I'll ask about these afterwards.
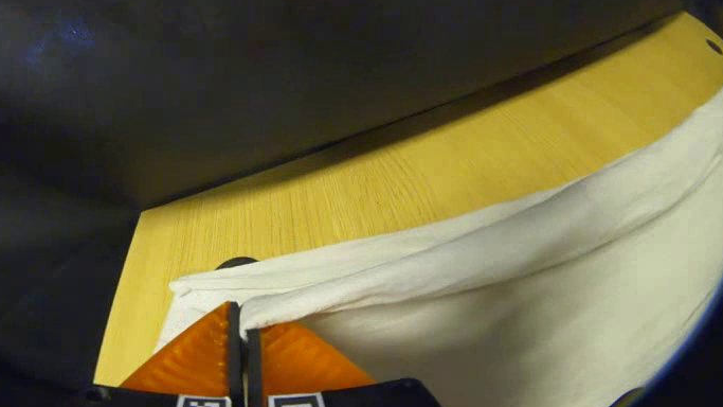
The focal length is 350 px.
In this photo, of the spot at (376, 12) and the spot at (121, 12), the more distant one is the spot at (376, 12).
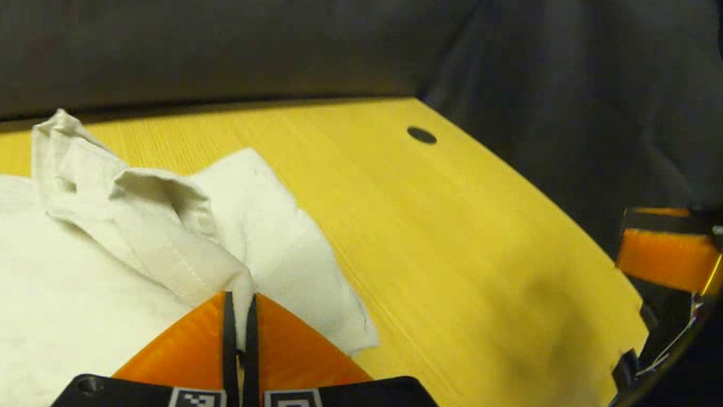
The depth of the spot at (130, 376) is 7.0 cm.
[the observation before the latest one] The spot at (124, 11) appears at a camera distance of 10.8 cm.
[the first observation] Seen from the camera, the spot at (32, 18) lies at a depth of 8.3 cm.
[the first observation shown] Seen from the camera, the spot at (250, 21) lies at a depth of 13.7 cm.
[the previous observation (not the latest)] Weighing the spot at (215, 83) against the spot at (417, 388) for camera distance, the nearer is the spot at (417, 388).
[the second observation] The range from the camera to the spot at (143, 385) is 6.4 cm.
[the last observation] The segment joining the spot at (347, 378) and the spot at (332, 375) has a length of 0.5 cm.
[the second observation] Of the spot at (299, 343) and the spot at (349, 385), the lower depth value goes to the spot at (349, 385).
